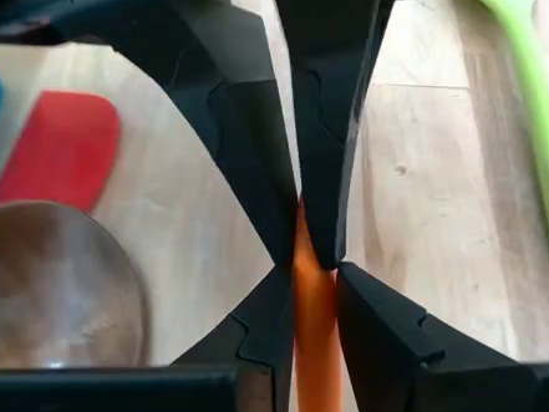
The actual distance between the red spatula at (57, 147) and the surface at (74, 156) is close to 0.3 inches.
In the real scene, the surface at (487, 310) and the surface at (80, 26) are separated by 5.1 inches, point to point.
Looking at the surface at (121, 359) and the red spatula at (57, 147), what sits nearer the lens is the surface at (121, 359).
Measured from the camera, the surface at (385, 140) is 5.6 inches away.
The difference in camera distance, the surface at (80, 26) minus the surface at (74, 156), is -2.1 inches.
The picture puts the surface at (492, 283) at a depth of 4.9 inches.
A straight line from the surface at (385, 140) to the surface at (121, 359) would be 4.3 inches long.
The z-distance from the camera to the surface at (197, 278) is 4.5 inches.
